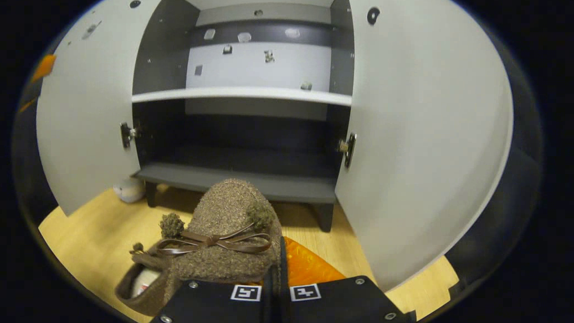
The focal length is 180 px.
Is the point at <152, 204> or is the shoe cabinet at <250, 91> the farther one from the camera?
The point at <152, 204>
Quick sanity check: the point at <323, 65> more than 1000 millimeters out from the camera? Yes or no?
No
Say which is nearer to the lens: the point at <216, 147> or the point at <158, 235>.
The point at <158, 235>
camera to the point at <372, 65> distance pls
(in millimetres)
Approx. 193 millimeters
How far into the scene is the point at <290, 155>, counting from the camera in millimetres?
Approx. 542 millimeters
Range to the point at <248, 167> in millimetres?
Approx. 432 millimeters
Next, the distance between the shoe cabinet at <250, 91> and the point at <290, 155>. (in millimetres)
Approx. 301 millimeters
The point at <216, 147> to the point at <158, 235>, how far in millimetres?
Approx. 365 millimeters
